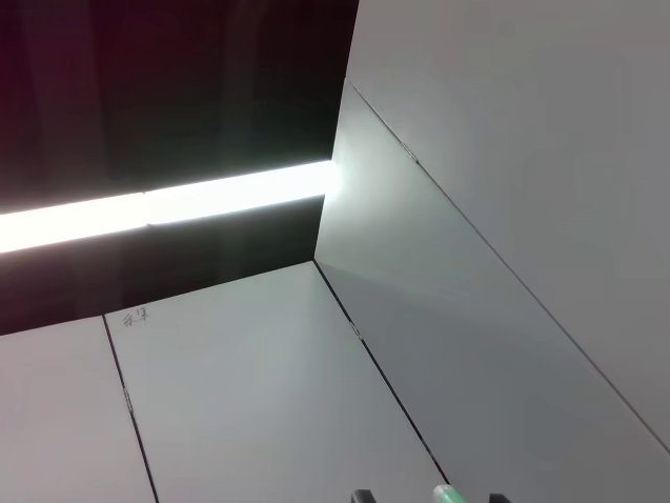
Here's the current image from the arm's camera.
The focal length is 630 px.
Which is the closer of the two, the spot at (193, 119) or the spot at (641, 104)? spot at (641, 104)
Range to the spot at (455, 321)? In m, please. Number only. 0.88
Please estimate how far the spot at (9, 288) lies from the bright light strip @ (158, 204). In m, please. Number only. 0.68
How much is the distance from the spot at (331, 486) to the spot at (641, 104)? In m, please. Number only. 0.69
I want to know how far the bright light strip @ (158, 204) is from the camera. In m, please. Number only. 2.03
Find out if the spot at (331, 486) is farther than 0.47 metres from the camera yes
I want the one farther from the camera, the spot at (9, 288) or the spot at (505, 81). spot at (9, 288)
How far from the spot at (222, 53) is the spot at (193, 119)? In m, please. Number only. 0.25
